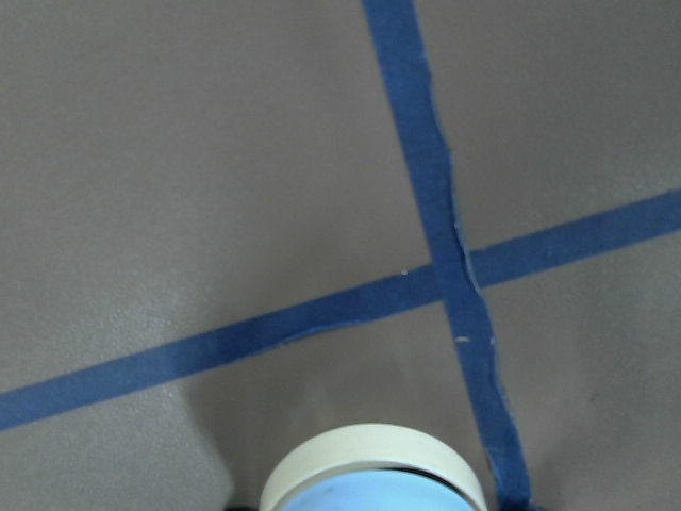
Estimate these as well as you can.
From the lens, the point at (553, 214) is about 0.124 metres away.
The point at (167, 473) is at a depth of 0.147 metres.
The camera sees the point at (139, 416) at a depth of 0.141 metres.
